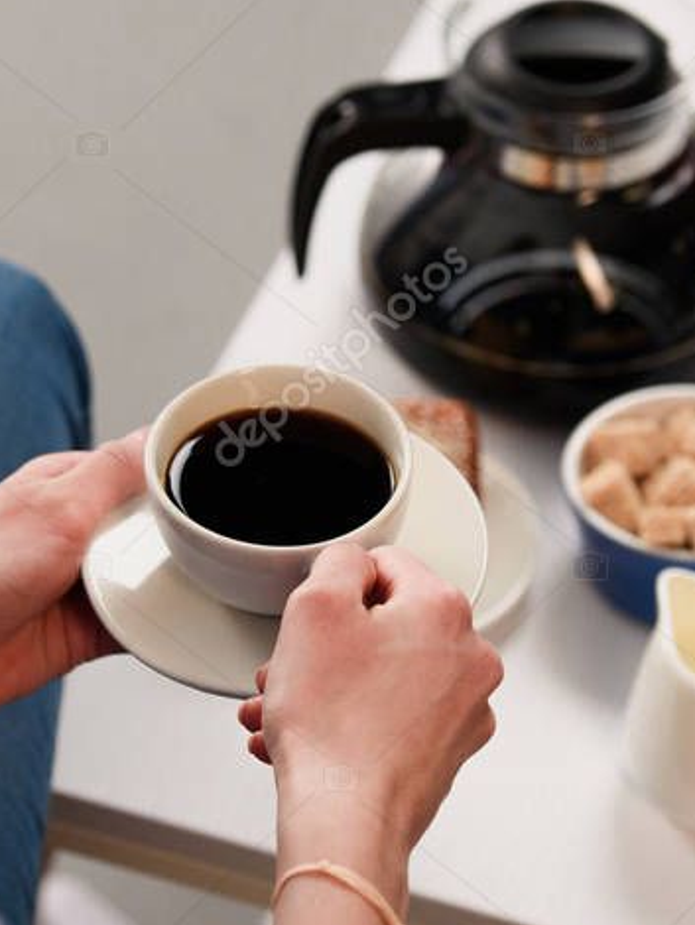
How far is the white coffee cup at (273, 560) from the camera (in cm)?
84.2
